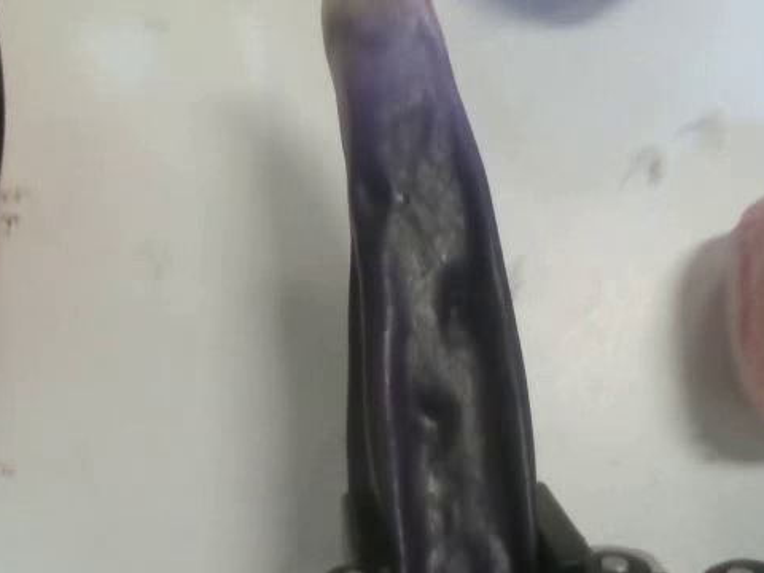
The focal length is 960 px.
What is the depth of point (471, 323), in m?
0.171
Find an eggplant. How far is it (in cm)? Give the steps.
Location: (440, 352)
Endpoints: (349, 351), (518, 340)
Apparent size = √((518 − 349)² + (351 − 340)²) = 169 px
Real size ≈ 3.0 cm
Depth = focal length × real size ÷ apparent size = 960 × 3.0 ÷ 169 = 17.0 cm
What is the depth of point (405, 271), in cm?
17.4
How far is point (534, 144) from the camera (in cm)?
27.2
